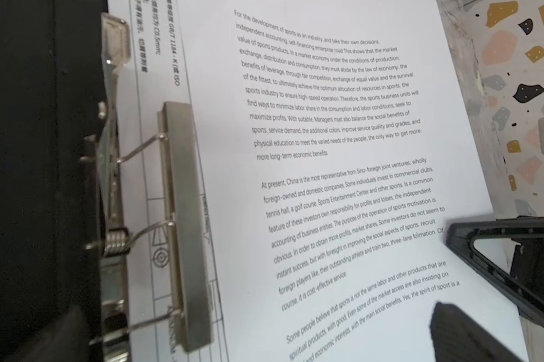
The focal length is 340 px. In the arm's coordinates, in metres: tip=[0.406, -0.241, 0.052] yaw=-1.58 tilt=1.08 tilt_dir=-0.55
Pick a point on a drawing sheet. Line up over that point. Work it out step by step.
Drawing sheet: pixel (148, 86)
Spot straight below the gripper: (205, 325)
Offset right in the image ≈ -0.024 m
Offset up in the image ≈ 0.077 m
Image right, in the arm's axes = (cos(yaw), sin(yaw)) = (cos(-1.58), sin(-1.58)) = (-0.009, -1.000)
Image up, in the arm's axes = (-sin(yaw), cos(yaw)) = (1.000, -0.009)
Move = offset right · image right + offset up · image up = -0.024 · (-0.009, -1.000) + 0.077 · (1.000, -0.009) = (0.077, 0.023) m
Goal = tip + move = (0.406, -0.241) + (0.077, 0.023) = (0.483, -0.218) m
Length of the move = √(0.077² + 0.023²) = 0.080 m
Already lined up (within 0.02 m)? 0.080 ≥ 0.02, so no
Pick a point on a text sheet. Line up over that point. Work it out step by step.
Text sheet: pixel (334, 128)
Spot straight below the gripper: (205, 325)
Offset right in the image ≈ 0.095 m
Offset up in the image ≈ 0.093 m
Image right, in the arm's axes = (cos(yaw), sin(yaw)) = (cos(-1.58), sin(-1.58)) = (-0.009, -1.000)
Image up, in the arm's axes = (-sin(yaw), cos(yaw)) = (1.000, -0.009)
Move = offset right · image right + offset up · image up = 0.095 · (-0.009, -1.000) + 0.093 · (1.000, -0.009) = (0.092, -0.096) m
Goal = tip + move = (0.406, -0.241) + (0.092, -0.096) = (0.498, -0.337) m
Length of the move = √(0.092² + (-0.096)²) = 0.133 m
Already lined up (within 0.02 m)? 0.133 ≥ 0.02, so no
